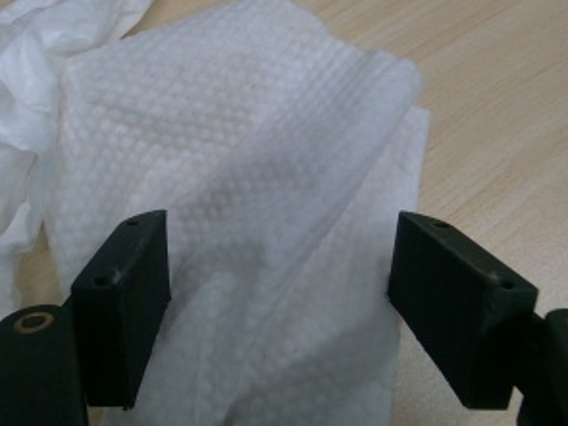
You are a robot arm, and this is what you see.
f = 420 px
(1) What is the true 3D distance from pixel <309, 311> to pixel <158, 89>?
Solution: Close to 6.2 centimetres.
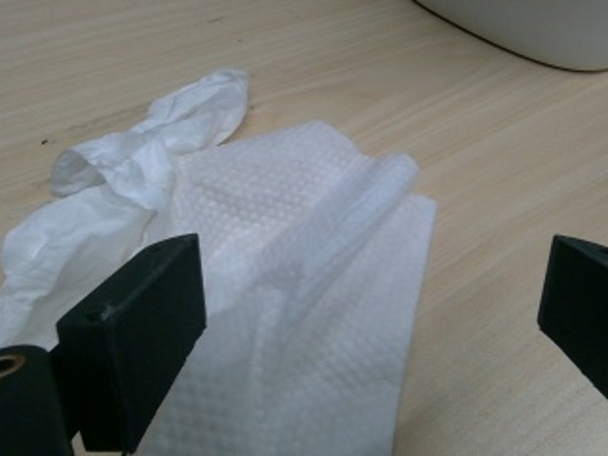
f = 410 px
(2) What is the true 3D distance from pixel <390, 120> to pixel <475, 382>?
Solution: Close to 12.7 centimetres.
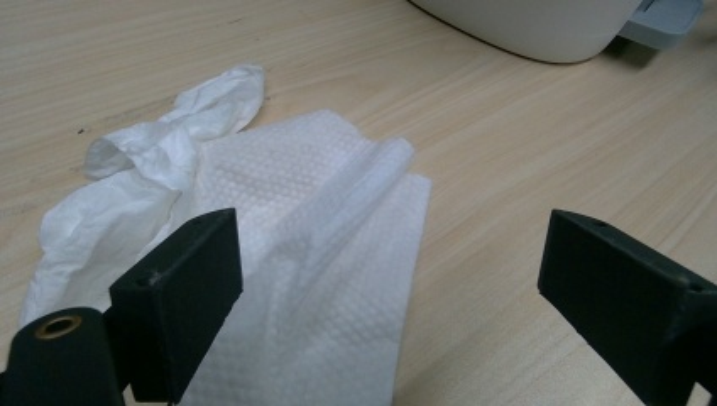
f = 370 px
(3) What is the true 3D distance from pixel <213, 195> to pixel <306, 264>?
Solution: Close to 4.8 centimetres.
